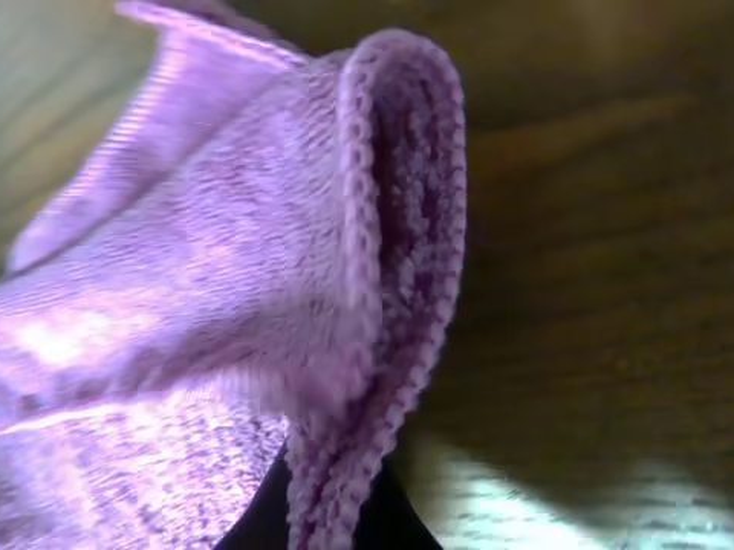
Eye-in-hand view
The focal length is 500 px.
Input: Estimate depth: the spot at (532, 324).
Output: 3.4in.
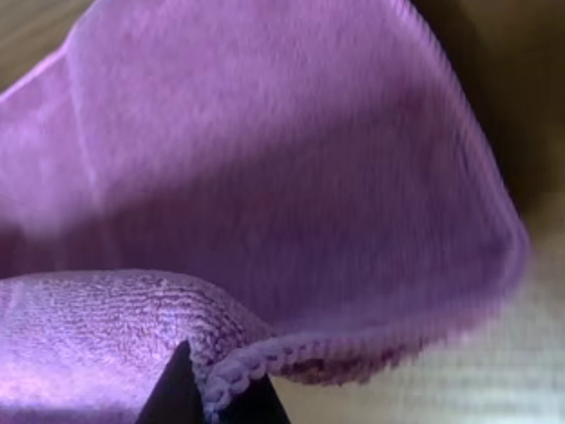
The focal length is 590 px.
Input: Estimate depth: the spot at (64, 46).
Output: 10.4in.
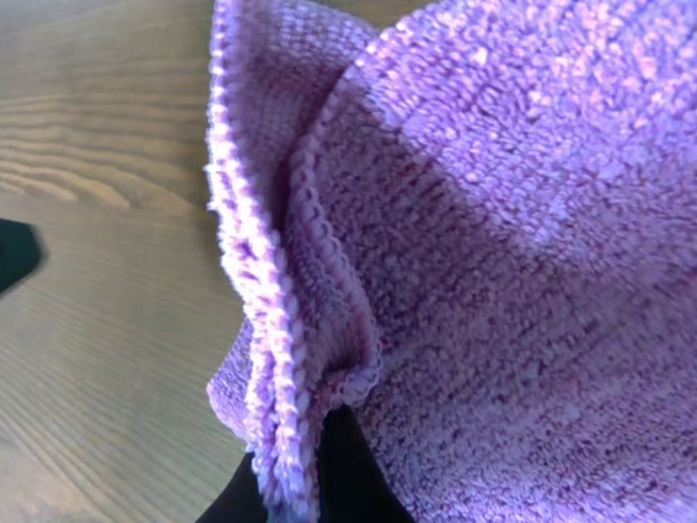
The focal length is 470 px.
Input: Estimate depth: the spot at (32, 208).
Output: 13.2in.
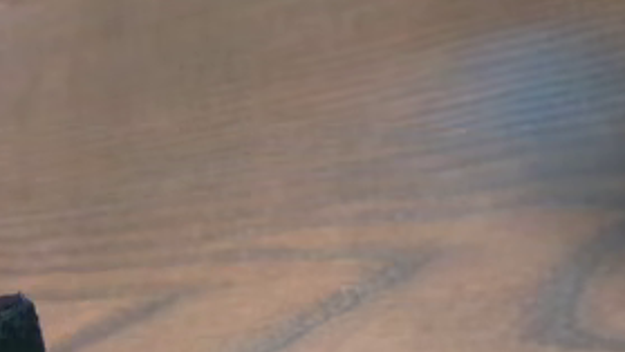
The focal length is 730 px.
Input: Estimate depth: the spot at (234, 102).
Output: 13.8in.
